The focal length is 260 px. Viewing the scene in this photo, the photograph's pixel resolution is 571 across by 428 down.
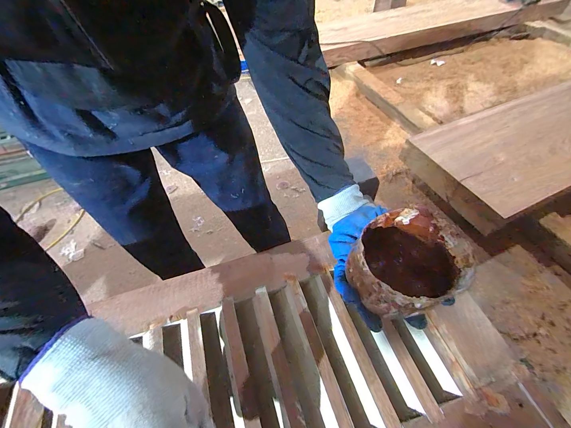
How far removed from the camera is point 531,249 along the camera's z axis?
3.736 feet

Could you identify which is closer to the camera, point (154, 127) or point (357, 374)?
point (357, 374)

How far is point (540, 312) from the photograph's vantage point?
0.97 m

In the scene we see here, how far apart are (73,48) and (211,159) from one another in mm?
329

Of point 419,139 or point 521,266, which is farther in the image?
point 419,139

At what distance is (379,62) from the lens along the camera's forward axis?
2.30 meters

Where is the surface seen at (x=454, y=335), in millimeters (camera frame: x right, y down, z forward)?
(182, 131, 280)

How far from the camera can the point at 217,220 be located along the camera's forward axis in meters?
1.26

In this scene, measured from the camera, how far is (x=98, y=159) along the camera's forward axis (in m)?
0.43

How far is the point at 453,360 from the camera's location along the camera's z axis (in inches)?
10.44

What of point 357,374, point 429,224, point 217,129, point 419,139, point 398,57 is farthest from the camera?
point 398,57

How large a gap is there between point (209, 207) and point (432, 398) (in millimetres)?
1202

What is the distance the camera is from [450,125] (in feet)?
4.55

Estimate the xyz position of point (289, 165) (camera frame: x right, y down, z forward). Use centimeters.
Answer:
(2.1, -26.9, 143.2)

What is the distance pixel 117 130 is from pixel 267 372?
1.323 ft

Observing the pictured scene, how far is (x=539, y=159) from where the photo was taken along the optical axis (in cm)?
105.9

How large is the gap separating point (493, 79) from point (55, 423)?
2.68 meters

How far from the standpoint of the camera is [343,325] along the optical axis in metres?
0.29

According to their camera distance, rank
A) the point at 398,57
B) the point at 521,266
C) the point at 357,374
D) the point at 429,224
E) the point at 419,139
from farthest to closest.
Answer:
the point at 398,57
the point at 419,139
the point at 521,266
the point at 357,374
the point at 429,224

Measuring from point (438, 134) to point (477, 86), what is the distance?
0.87 m

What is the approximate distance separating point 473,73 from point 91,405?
2704 mm

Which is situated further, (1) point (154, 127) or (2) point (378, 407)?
(1) point (154, 127)

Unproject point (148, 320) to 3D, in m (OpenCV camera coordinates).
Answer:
(-0.155, 0.120, 0.292)
